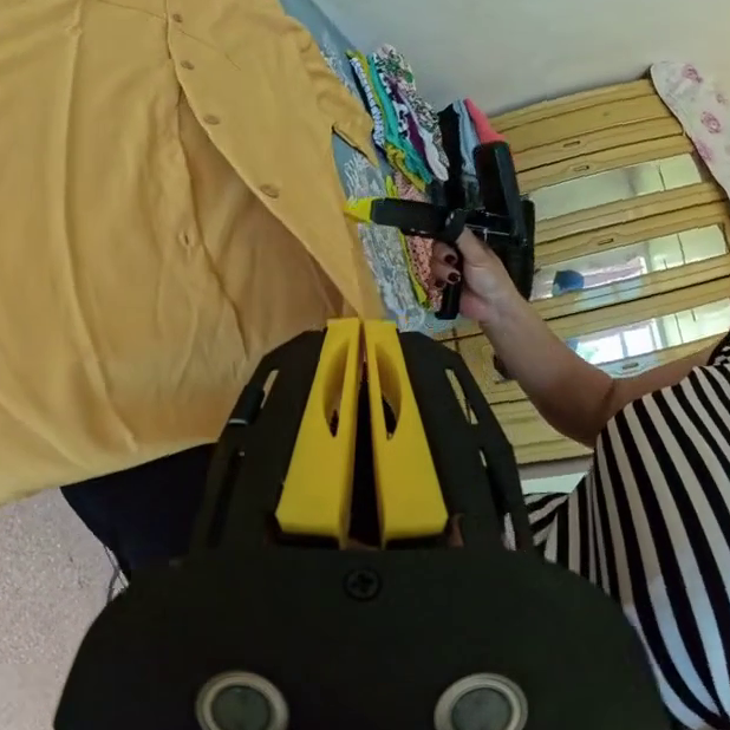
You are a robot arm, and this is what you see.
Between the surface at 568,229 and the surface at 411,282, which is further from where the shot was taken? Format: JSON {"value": "surface at 568,229"}
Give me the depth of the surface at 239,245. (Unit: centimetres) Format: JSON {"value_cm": 32.2}
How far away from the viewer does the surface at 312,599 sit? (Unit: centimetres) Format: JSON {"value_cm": 4.8}
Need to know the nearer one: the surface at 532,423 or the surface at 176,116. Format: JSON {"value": "surface at 176,116"}
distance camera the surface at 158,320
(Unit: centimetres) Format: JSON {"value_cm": 22.4}
